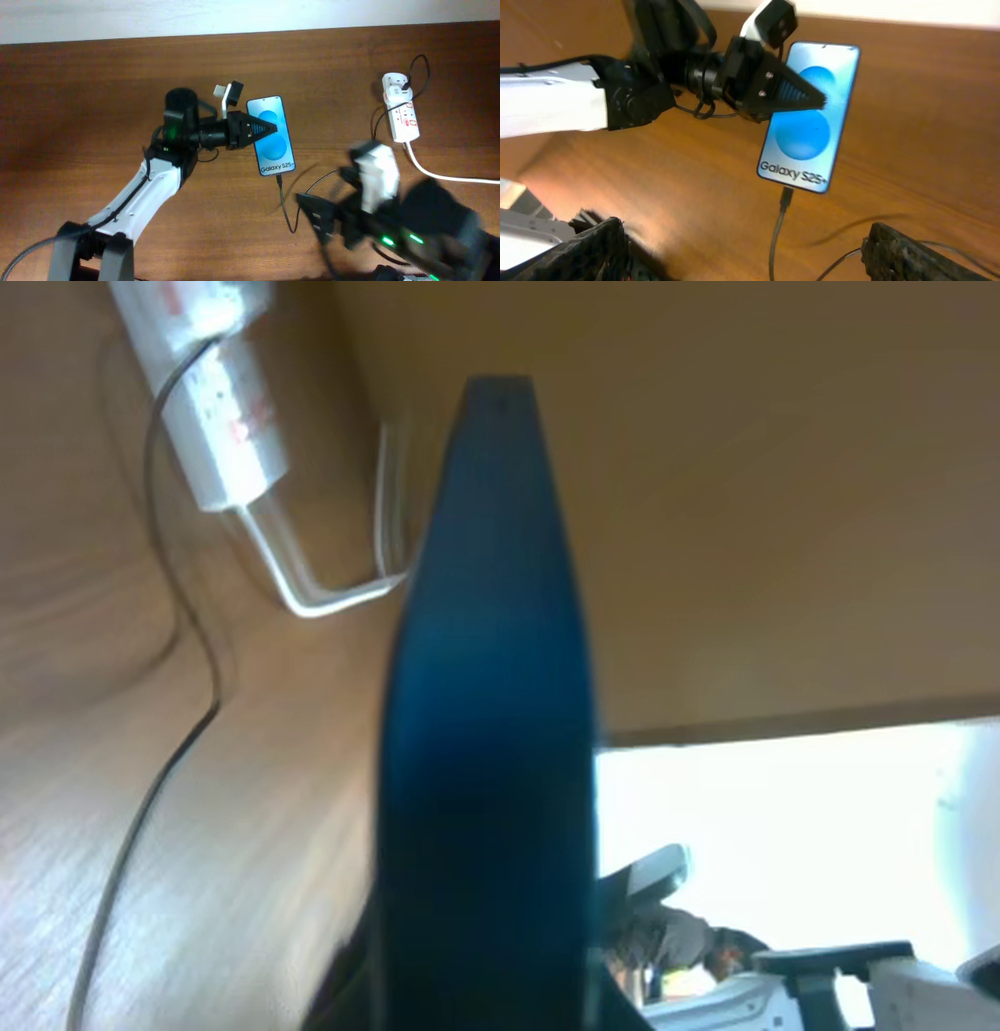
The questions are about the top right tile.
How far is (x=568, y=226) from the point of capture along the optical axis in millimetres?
384

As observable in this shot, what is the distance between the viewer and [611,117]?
0.888 ft

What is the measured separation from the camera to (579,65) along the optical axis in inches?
10.51

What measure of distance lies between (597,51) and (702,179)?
641 mm

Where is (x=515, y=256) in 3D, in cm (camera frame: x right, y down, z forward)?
(-28.3, 14.3, 30.8)

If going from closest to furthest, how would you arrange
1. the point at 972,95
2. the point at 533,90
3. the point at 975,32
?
1. the point at 533,90
2. the point at 972,95
3. the point at 975,32

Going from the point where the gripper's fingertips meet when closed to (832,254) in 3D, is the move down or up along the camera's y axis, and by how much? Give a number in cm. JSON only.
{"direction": "down", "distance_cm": 15.1}

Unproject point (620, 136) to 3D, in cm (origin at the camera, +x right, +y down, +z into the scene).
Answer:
(-35.7, -1.0, 71.0)

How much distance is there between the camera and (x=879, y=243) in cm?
8.7

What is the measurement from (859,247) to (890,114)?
0.263 m

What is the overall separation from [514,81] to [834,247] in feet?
1.500

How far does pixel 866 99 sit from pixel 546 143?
3.087ft

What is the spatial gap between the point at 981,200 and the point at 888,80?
0.898 feet

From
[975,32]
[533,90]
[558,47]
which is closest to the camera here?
[533,90]

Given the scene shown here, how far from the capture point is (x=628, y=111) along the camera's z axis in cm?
27.4

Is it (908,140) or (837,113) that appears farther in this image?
(908,140)

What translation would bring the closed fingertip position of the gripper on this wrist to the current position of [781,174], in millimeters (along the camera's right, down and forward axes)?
(35, 1, 168)

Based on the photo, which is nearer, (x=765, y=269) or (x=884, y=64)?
(x=765, y=269)

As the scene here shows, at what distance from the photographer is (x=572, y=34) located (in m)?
0.787

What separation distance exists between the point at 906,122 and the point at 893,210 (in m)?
0.174

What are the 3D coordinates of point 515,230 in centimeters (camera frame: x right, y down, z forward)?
(-27.9, 10.9, 30.2)

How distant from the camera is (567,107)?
245 mm

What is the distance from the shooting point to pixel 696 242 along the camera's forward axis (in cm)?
48.8

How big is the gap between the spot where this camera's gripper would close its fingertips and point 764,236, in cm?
38.7

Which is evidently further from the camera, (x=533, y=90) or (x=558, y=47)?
(x=558, y=47)

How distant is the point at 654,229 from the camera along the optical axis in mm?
529

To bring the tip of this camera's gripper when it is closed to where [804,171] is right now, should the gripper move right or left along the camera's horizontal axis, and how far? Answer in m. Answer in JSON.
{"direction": "right", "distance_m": 0.057}
